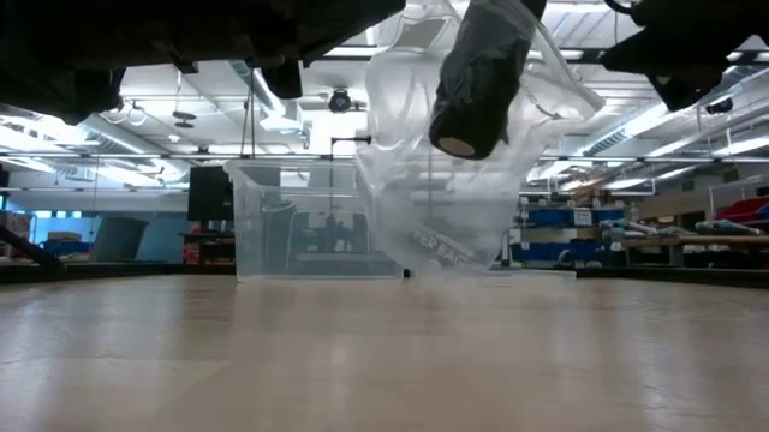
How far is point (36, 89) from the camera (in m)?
0.241
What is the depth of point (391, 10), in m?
0.253
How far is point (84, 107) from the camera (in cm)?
26.4
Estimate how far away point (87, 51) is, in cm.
21.4
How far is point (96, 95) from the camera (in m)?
0.264
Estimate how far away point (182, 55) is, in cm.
22.9
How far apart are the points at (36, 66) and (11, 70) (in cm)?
2.7
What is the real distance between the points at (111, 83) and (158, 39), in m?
0.100
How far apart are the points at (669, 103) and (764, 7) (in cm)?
11.3
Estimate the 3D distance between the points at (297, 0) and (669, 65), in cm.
22.3
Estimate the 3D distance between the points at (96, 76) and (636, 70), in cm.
34.9
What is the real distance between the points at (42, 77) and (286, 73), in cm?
16.3
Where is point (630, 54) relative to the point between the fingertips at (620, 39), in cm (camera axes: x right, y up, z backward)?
1.5, -0.3, -1.5
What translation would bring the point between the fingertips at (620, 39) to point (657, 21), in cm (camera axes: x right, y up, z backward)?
0.6, 0.0, 2.1
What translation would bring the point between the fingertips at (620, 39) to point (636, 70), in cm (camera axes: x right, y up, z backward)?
2.2, -1.0, -2.0
